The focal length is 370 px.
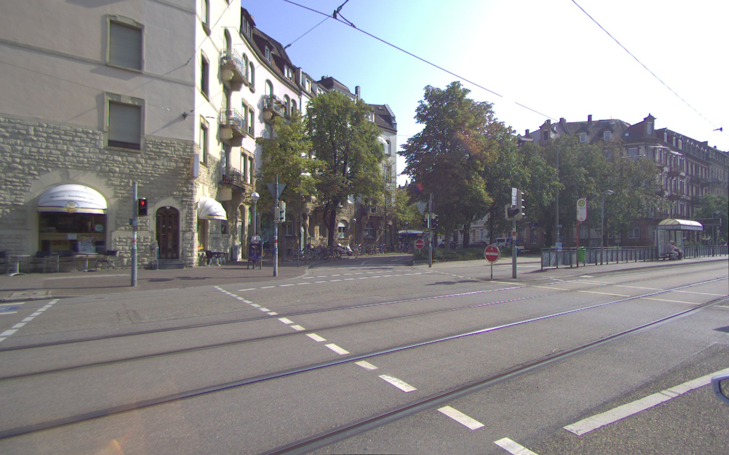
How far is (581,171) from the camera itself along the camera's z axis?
39074 millimetres

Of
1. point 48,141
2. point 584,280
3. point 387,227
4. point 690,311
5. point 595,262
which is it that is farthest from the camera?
point 387,227

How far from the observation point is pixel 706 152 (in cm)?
7407

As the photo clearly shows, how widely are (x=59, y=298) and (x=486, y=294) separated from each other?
36.2ft

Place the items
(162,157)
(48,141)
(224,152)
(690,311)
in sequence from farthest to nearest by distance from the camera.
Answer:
(224,152) > (162,157) > (48,141) > (690,311)

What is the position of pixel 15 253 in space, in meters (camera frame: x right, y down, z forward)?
(-12.83, 0.81, 13.63)

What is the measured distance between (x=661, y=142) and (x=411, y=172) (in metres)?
52.3

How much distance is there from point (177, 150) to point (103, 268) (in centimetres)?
594

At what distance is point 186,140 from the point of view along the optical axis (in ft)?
59.0

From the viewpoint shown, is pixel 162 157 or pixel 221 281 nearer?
pixel 221 281

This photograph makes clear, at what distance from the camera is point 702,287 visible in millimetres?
11160

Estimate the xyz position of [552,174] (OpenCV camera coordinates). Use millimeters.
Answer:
(16026, -4611, 32344)

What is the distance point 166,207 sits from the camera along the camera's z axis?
57.7 ft

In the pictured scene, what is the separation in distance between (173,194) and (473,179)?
19.3 metres

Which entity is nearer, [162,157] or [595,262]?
[162,157]

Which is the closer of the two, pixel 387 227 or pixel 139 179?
pixel 139 179

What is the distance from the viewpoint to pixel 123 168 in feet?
53.9

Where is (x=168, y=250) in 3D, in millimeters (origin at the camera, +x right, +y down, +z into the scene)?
(-9400, 897, 17713)

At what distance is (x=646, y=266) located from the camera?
1962 cm

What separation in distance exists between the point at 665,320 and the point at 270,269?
1323cm

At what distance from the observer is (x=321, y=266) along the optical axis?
2010cm

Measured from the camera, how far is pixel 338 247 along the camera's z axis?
36243 millimetres

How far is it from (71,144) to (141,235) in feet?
14.4
